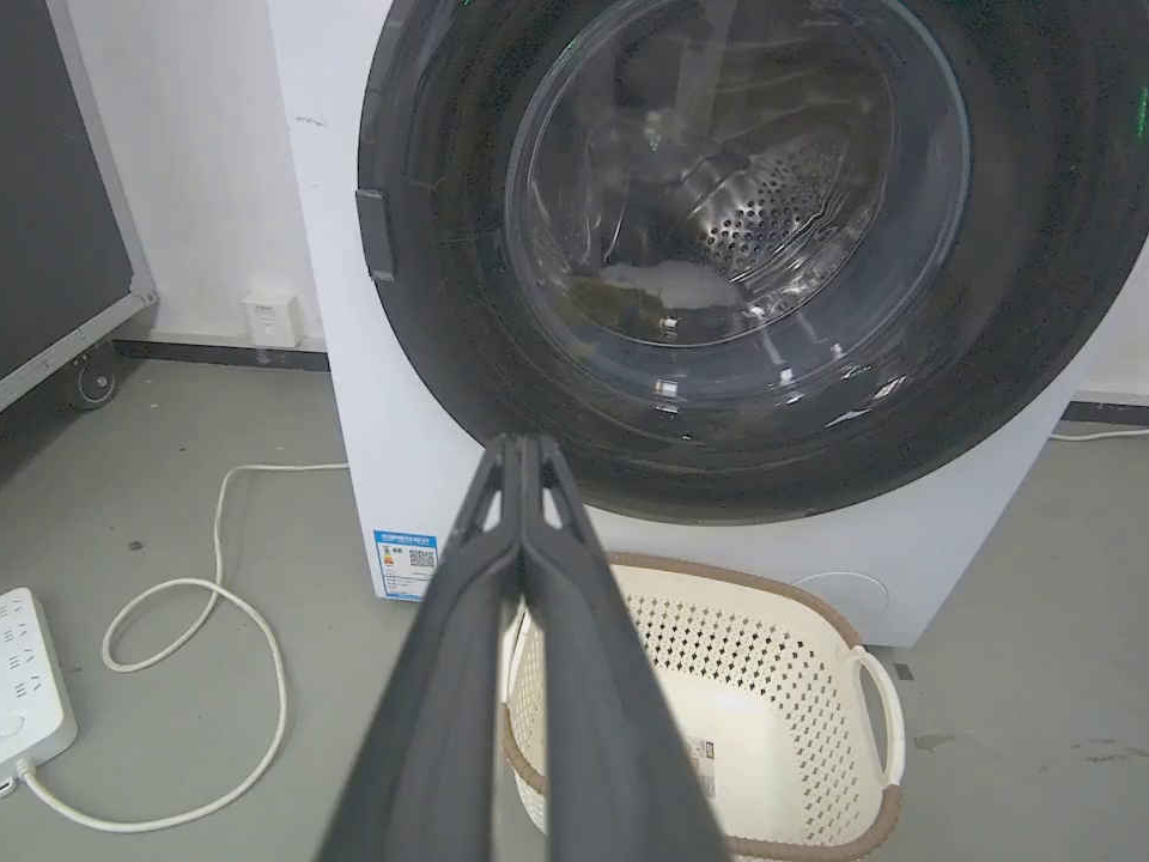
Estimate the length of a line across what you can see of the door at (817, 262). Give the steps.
Real size ≈ 48.6 cm
Endpoints: (368, 262), (1134, 262)
Size in the image = 1134 - 368 = 766 px
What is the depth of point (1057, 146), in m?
0.319
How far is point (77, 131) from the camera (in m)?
0.915
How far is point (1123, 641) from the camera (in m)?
0.673
